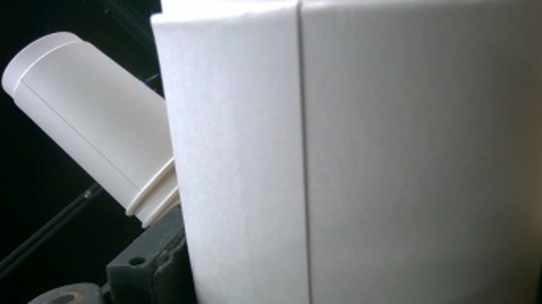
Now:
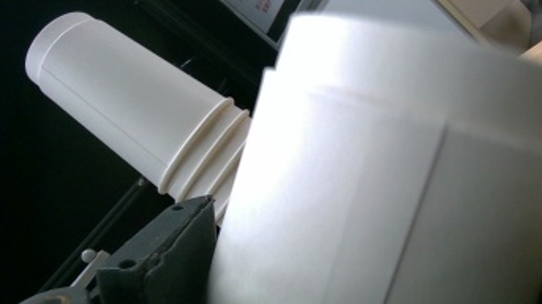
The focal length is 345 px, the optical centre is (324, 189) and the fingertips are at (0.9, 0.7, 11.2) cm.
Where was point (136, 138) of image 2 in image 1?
[112, 161]
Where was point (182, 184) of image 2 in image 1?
[153, 209]
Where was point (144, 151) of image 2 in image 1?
[120, 174]
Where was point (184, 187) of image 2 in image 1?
[154, 212]
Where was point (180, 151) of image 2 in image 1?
[154, 178]
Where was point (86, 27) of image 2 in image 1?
[73, 48]
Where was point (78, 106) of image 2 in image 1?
[54, 123]
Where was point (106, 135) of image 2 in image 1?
[82, 156]
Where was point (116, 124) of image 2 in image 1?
[92, 144]
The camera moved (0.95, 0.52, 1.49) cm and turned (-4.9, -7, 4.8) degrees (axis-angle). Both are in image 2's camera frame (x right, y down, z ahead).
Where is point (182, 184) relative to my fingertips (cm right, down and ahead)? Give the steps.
Same point in image 1: (153, 209)
Lens distortion: small
With the camera's turn undone = (153, 209) rotated by (4.9, 7, -4.8) degrees = (204, 191)
Disparity in x = 204 - 182 = 22 px
Pixels from centre = 204 - 324 = -120 px
Depth = (focal length * move right - pixels from centre * move ahead) / disparity = (345 * 0.95 - (-120) * 1.49) / 22 = (327.75 - (-178.8)) / 22 = 506.55 / 22 = 23.0 cm
Right of the camera = (x - centre x) * depth / focal length = (182 - 324) * 23.0 / 345 = -9.5 cm
Down from the camera = (y - centre y) * depth / focal length = (184 - 189) * 23.0 / 345 = -0.3 cm
Offset = (right, down, depth) - fingertips = (-9.5, -0.3, 23.0) - (0.9, 0.7, 11.2) = (-10.4, -1.0, 11.8) cm
Would closing now pinch that exact spot? no
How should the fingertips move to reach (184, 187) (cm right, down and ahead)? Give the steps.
Same point in image 1: (154, 212)
Lens distortion: small
With the camera's turn undone = (154, 212) rotated by (4.9, 7, -4.8) degrees = (205, 194)
Disparity in x = 205 - 184 = 21 px
Pixels from centre = 205 - 324 = -119 px
Depth = (focal length * move right - pixels from centre * move ahead) / disparity = (345 * 0.95 - (-119) * 1.49) / 21 = (327.75 - (-177.31)) / 21 = 505.06 / 21 = 24.1 cm
Right of the camera = (x - centre x) * depth / focal length = (184 - 324) * 24.1 / 345 = -9.8 cm
Down from the camera = (y - centre y) * depth / focal length = (187 - 189) * 24.1 / 345 = -0.1 cm
Offset = (right, down, depth) - fingertips = (-9.8, -0.1, 24.1) - (0.9, 0.7, 11.2) = (-10.7, -0.8, 12.9) cm
Would closing now pinch that exact spot? no
